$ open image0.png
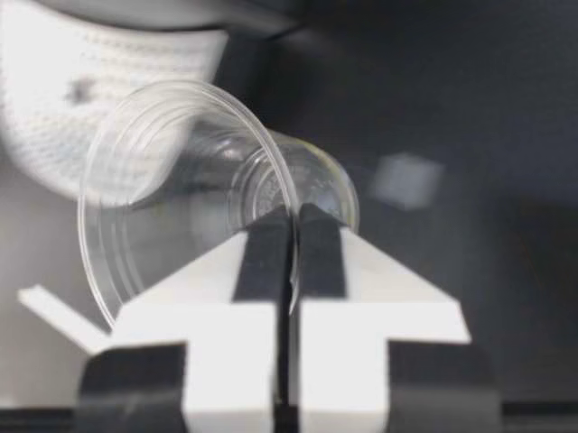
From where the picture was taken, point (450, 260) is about 22.3 cm away.
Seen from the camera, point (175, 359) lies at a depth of 6.3 cm.
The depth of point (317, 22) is 25.7 cm.
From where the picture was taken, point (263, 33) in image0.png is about 25.4 cm away.
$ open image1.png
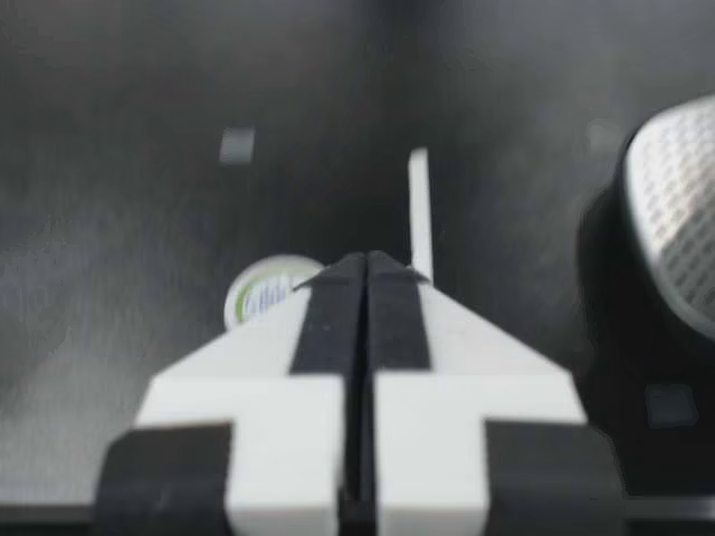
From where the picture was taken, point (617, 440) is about 30.6 cm away.
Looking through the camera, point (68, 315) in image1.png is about 35.6 cm away.
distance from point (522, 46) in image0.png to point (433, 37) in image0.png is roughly 3.4 cm
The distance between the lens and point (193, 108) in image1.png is 44.2 cm.
